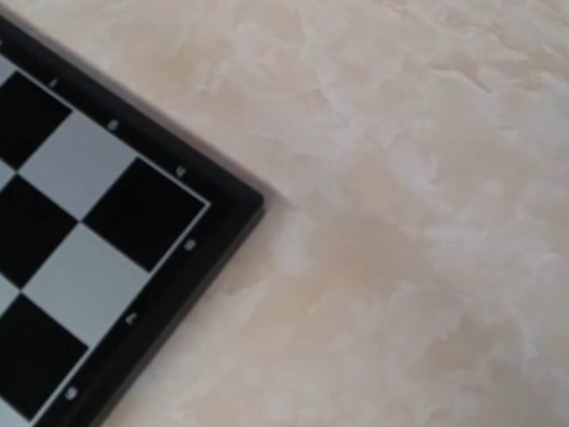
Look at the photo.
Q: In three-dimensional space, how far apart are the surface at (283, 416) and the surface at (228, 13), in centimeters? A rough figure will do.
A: Around 17 centimeters
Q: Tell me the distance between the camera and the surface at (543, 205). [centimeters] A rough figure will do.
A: Around 27 centimeters
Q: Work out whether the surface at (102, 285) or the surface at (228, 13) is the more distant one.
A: The surface at (228, 13)
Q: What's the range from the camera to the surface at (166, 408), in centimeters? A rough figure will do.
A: Around 24 centimeters
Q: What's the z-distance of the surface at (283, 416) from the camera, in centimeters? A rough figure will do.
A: Around 24 centimeters
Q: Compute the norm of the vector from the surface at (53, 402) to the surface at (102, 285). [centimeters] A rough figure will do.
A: Around 4 centimeters
